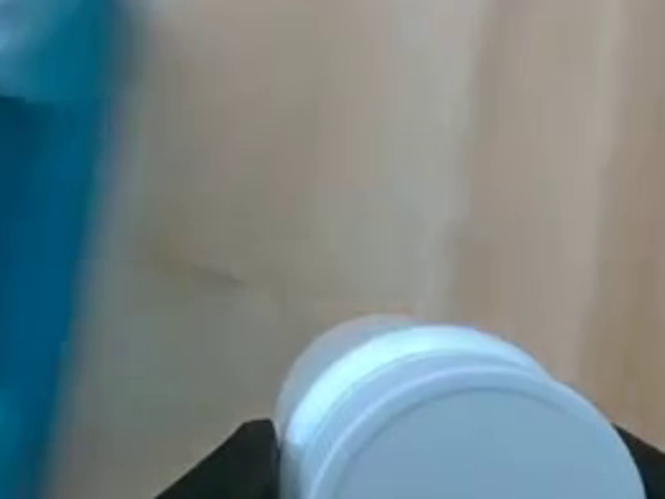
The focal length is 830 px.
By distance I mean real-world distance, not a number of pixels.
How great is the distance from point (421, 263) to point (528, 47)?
7.2cm

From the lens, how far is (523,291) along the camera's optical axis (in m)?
0.24

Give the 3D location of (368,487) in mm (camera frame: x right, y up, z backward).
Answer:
(4, -24, -81)

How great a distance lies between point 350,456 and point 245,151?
0.549 ft

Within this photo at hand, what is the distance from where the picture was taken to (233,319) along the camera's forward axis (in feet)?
0.77

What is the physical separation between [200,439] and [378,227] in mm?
78

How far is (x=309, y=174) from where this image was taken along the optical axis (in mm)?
240

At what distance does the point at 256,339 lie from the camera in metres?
0.23

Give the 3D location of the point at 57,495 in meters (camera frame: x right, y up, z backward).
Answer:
(-0.076, -0.068, -0.225)

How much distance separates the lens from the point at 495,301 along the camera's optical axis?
239mm

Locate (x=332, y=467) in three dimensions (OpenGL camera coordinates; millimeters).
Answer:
(0, -22, -81)

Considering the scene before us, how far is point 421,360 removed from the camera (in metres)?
0.09

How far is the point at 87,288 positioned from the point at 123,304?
0.035ft

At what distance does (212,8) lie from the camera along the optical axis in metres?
0.24

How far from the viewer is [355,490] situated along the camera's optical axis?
0.08 metres

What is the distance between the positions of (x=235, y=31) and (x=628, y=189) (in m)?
0.12

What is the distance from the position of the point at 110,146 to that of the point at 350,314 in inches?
3.24

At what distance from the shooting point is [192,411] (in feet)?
0.76
